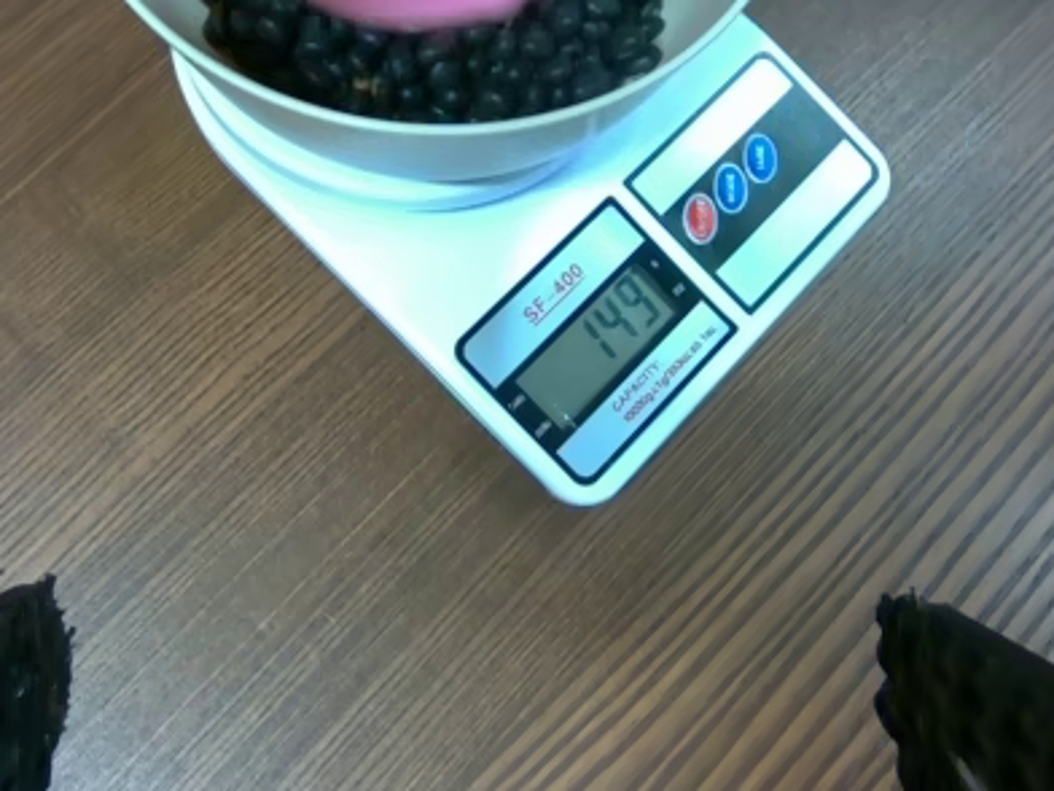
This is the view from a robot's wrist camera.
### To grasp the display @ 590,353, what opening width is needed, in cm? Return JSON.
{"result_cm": 2.1}

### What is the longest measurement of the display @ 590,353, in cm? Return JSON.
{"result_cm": 5.0}

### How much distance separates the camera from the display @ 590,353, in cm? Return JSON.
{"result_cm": 25.3}

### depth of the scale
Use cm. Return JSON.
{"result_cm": 25.6}

